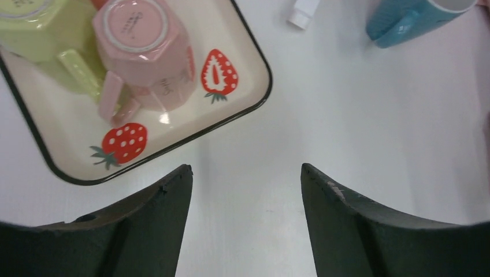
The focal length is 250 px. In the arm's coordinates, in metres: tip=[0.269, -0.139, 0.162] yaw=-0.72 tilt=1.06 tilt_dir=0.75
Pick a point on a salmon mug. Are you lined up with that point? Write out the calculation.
Salmon mug: pixel (145, 49)
Going straight down, the gripper lands at: (225, 176)
Offset right in the picture ≈ -0.070 m
Offset up in the picture ≈ 0.092 m
Picture right, in the arm's axes = (cos(yaw), sin(yaw)) = (cos(-0.72), sin(-0.72)) = (0.752, -0.659)
Picture up, in the arm's axes = (-sin(yaw), cos(yaw)) = (0.659, 0.752)
Move = offset right * picture right + offset up * picture up = -0.070 * (0.752, -0.659) + 0.092 * (0.659, 0.752) = (0.008, 0.115) m
New position = tip + move = (0.269, -0.139) + (0.008, 0.115) = (0.277, -0.024) m
Length of the move = sqrt(0.008^2 + 0.115^2) = 0.115 m
Lined up (within 0.02 m)? 0.115 >= 0.02, so no
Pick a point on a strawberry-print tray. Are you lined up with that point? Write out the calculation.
Strawberry-print tray: pixel (91, 152)
Going straight down, the gripper lands at: (225, 176)
Offset right in the picture ≈ -0.148 m
Offset up in the picture ≈ 0.026 m
Picture right, in the arm's axes = (cos(yaw), sin(yaw)) = (cos(-0.72), sin(-0.72)) = (0.752, -0.659)
Picture up, in the arm's axes = (-sin(yaw), cos(yaw)) = (0.659, 0.752)
Move = offset right * picture right + offset up * picture up = -0.148 * (0.752, -0.659) + 0.026 * (0.659, 0.752) = (-0.094, 0.117) m
New position = tip + move = (0.269, -0.139) + (-0.094, 0.117) = (0.175, -0.022) m
Length of the move = sqrt((-0.094)^2 + 0.117^2) = 0.150 m
Lined up (within 0.02 m)? 0.150 >= 0.02, so no
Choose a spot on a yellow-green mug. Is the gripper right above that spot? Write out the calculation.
Yellow-green mug: pixel (46, 30)
Going straight down, the gripper lands at: (225, 176)
Offset right in the picture ≈ -0.141 m
Offset up in the picture ≈ 0.104 m
Picture right, in the arm's axes = (cos(yaw), sin(yaw)) = (cos(-0.72), sin(-0.72)) = (0.752, -0.659)
Picture up, in the arm's axes = (-sin(yaw), cos(yaw)) = (0.659, 0.752)
Move = offset right * picture right + offset up * picture up = -0.141 * (0.752, -0.659) + 0.104 * (0.659, 0.752) = (-0.037, 0.171) m
New position = tip + move = (0.269, -0.139) + (-0.037, 0.171) = (0.232, 0.032) m
Length of the move = sqrt((-0.037)^2 + 0.171^2) = 0.175 m
Lined up (within 0.02 m)? 0.175 >= 0.02, so no
